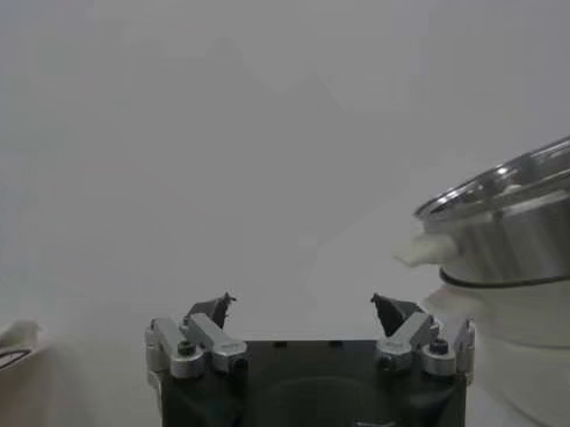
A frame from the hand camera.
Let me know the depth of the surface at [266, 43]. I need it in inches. 24.2 inches
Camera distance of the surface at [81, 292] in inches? 26.7 inches
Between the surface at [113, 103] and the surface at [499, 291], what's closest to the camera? the surface at [499, 291]
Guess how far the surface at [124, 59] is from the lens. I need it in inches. 25.0 inches
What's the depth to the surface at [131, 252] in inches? 26.2 inches
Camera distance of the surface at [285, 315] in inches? 26.2 inches
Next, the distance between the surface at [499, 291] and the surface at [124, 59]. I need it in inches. 25.1 inches
